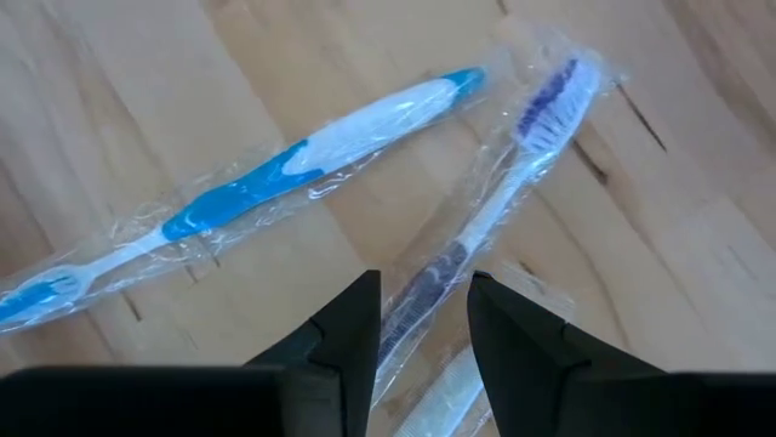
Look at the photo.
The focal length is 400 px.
> Could a small rightward step, from the camera's view, help line the gripper up with the blue toothbrush near column 268, row 170?
No.
> After a 90-degree counterclockwise rotation of the image, is the blue toothbrush near column 268, row 170 positioned below or above the purple-grey toothbrush near column 552, row 115?
Below.
